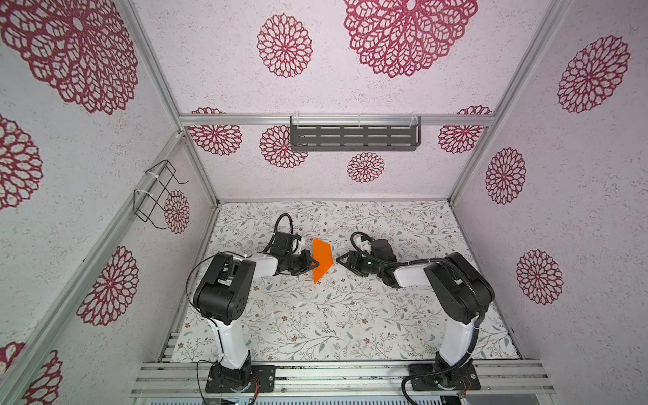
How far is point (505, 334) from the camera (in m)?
0.844
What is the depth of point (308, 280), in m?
0.976
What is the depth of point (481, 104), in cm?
92.9
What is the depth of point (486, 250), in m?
1.051
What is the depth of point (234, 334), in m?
0.586
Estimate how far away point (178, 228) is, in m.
0.984
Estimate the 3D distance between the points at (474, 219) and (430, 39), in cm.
73.6
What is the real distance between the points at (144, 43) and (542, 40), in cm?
118.6
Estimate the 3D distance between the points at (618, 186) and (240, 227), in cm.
120.1
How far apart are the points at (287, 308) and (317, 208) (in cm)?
50.1
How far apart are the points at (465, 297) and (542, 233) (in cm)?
49.7
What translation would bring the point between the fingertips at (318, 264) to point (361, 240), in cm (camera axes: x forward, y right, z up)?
-3.6, 16.2, 9.7
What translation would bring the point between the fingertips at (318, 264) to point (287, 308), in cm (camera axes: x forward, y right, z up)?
-7.6, -10.8, -14.5
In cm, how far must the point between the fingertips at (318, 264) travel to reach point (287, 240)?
20.1
